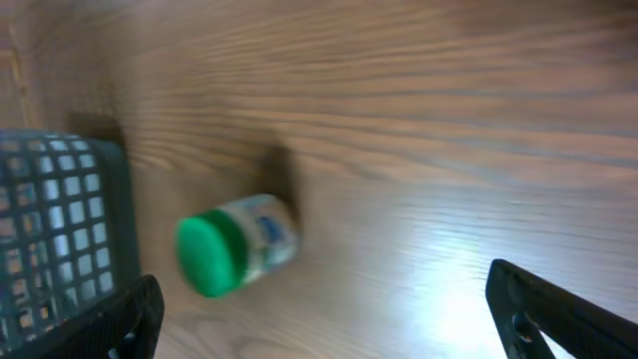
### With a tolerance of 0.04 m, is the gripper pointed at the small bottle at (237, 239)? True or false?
False

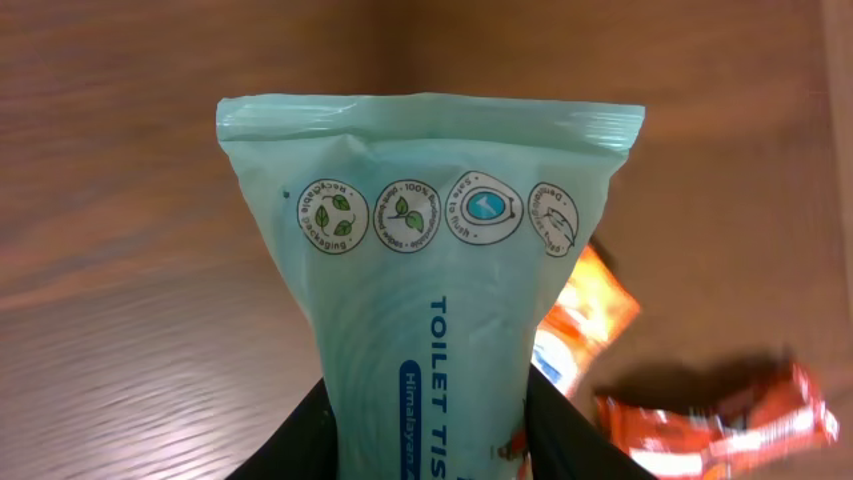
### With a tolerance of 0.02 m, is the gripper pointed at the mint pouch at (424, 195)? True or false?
False

